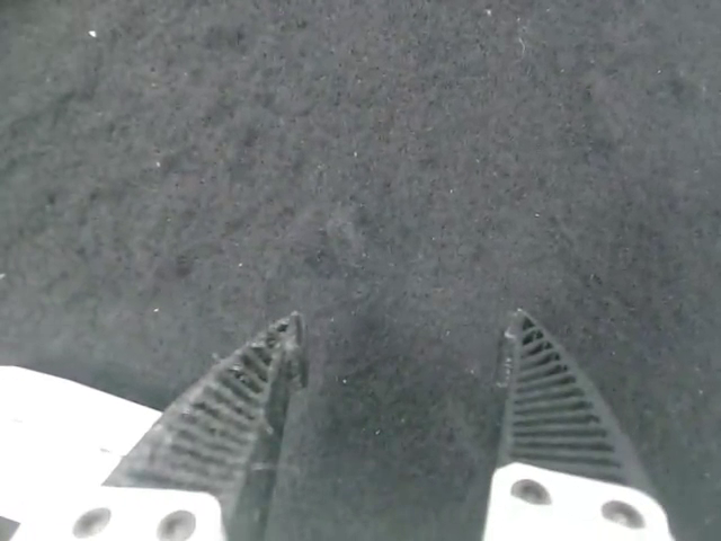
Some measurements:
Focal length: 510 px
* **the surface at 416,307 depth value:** 15.3 centimeters
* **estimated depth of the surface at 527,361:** 10.9 centimeters
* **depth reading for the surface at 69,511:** 7.3 centimeters
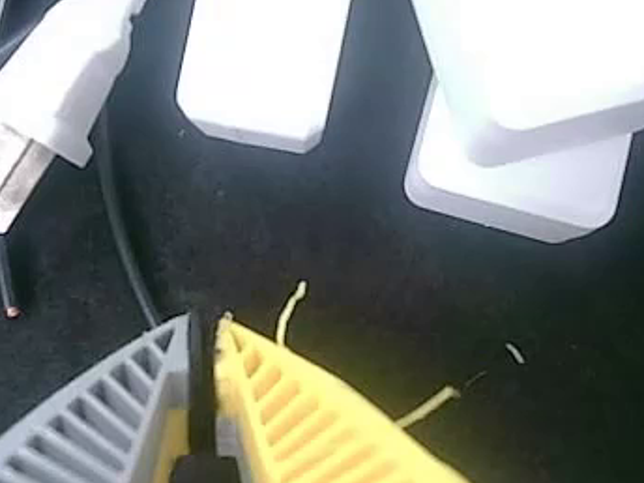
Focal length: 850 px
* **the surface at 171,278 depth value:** 14.0 centimeters
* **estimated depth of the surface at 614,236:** 14.6 centimeters
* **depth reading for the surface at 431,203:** 13.6 centimeters
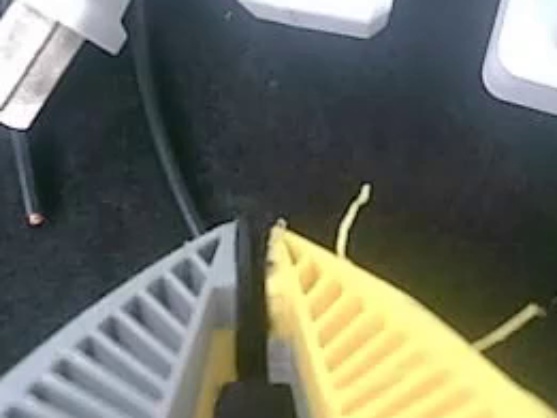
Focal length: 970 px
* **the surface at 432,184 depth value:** 14.1 centimeters
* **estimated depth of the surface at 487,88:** 14.0 centimeters
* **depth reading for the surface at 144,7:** 14.4 centimeters
